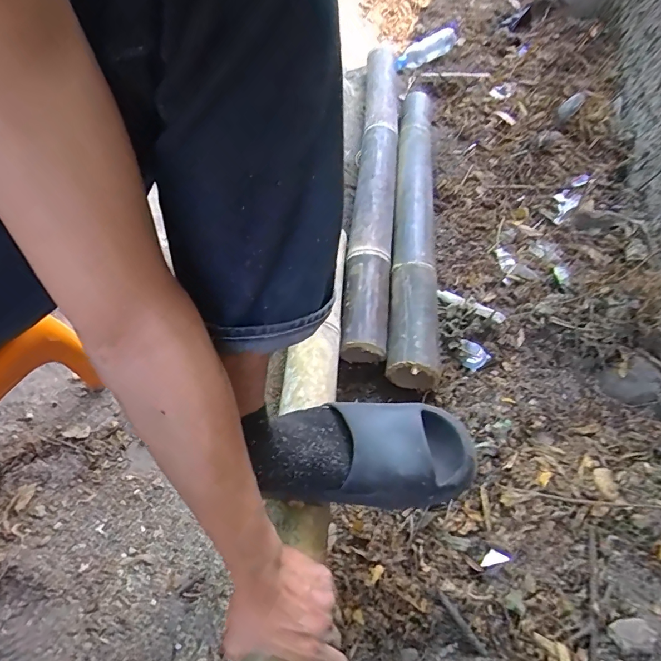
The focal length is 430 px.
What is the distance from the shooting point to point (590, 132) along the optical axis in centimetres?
119.4

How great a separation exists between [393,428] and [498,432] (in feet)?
0.81

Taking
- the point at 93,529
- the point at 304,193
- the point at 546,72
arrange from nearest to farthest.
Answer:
the point at 304,193 < the point at 93,529 < the point at 546,72

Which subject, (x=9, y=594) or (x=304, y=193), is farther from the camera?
(x=9, y=594)

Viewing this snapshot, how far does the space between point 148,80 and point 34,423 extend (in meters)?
0.57

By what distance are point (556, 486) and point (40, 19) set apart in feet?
2.32

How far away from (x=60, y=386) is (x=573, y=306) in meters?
0.86

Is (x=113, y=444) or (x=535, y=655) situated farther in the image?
(x=113, y=444)

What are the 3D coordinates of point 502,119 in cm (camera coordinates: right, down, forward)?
(48.2, -59.1, 120.9)

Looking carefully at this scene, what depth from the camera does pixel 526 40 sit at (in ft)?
4.84

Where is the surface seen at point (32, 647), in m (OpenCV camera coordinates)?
(-0.336, 0.358, 0.487)

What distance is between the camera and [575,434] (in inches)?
26.08

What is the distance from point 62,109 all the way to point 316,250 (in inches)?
7.03

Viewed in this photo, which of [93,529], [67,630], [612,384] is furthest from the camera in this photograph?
[612,384]

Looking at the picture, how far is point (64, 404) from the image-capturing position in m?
0.64

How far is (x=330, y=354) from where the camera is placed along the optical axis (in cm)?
65.9

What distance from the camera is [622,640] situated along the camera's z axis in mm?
506

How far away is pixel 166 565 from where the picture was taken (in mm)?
565

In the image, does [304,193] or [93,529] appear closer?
[304,193]

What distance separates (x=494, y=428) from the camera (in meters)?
0.66

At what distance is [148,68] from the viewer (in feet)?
0.80

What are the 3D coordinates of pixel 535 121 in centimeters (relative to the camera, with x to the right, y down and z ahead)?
(54.9, -56.1, 115.8)

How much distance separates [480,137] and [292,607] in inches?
47.29
